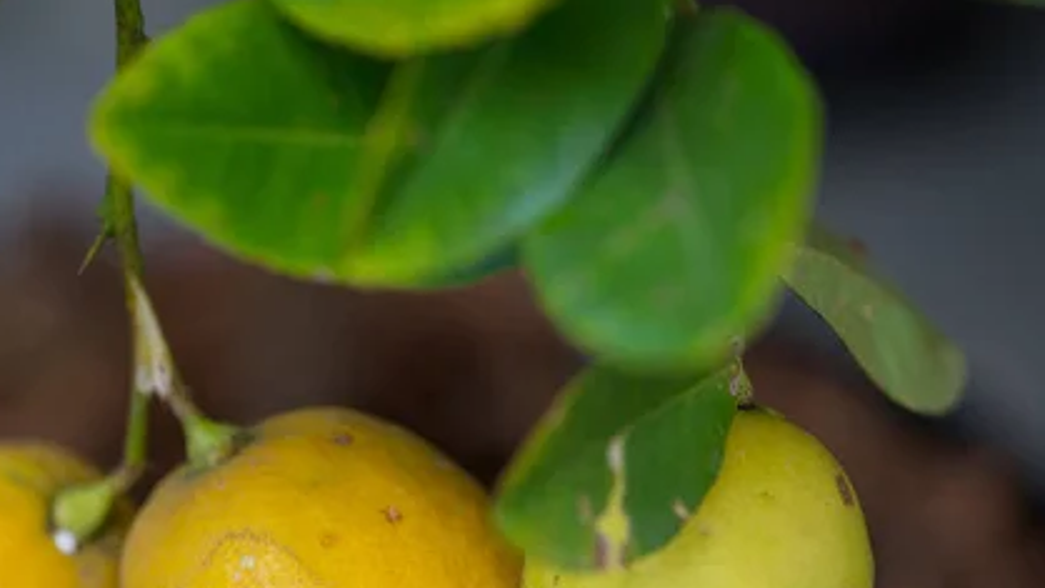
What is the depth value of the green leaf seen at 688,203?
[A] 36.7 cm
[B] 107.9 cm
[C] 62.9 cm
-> [A]
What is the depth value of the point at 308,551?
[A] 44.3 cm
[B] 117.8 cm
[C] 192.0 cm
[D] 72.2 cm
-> [A]
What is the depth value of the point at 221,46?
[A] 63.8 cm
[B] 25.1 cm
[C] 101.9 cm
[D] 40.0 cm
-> [D]
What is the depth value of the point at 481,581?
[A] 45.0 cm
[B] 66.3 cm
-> [A]
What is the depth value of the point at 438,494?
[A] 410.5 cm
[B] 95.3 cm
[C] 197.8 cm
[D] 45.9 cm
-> [D]
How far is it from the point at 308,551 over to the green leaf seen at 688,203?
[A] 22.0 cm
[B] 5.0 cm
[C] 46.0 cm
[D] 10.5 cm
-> [D]
